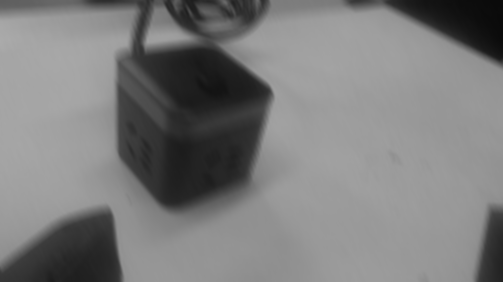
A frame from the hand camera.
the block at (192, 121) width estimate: 74 millimetres
